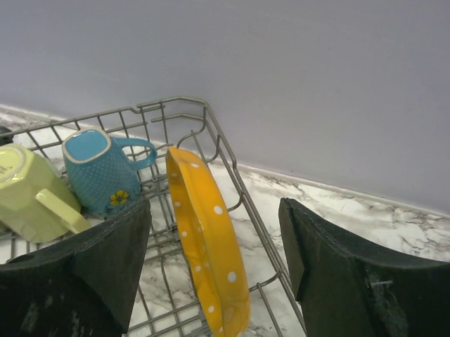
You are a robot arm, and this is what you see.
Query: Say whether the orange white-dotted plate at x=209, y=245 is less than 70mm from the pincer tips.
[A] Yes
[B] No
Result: [A]
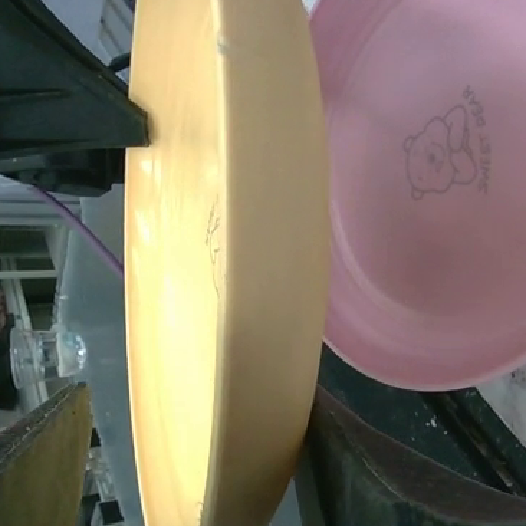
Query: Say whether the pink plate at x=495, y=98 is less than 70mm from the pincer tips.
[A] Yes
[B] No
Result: [B]
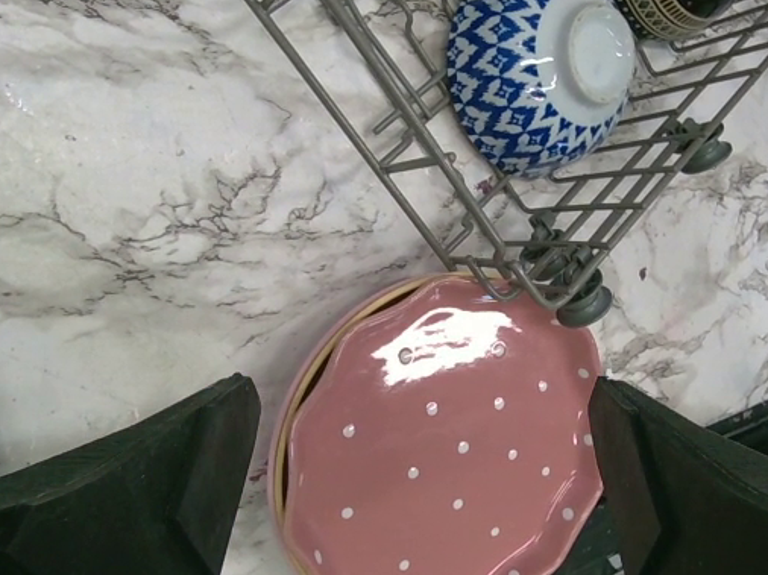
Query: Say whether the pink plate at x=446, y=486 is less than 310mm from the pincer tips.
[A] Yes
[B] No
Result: [A]
